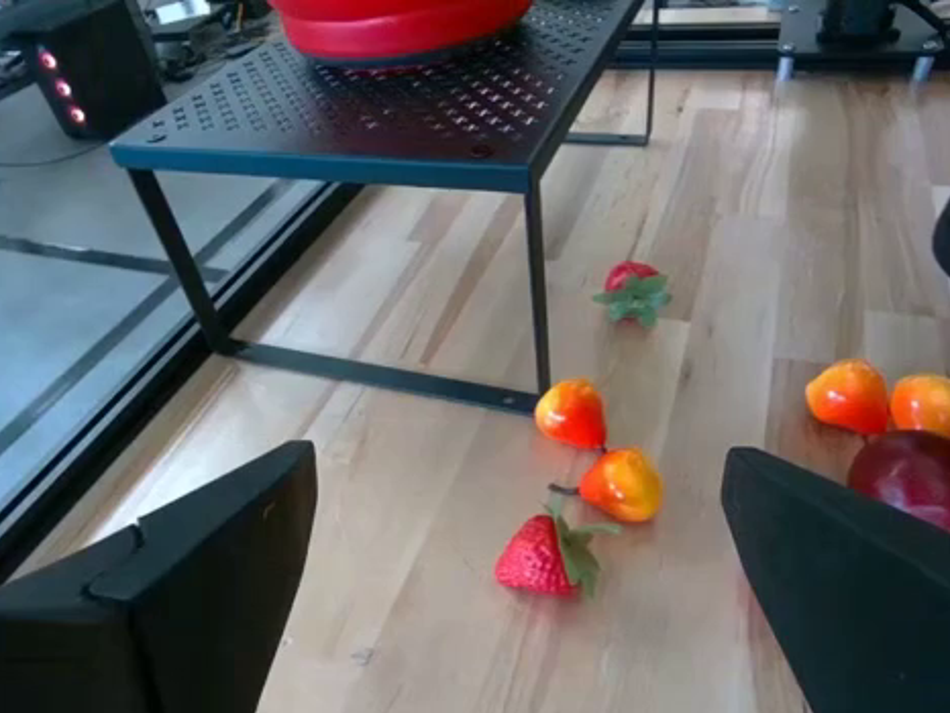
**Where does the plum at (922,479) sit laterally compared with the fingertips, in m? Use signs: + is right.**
0.156

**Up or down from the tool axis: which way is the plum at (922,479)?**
down

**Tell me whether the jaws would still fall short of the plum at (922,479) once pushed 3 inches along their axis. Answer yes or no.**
Yes

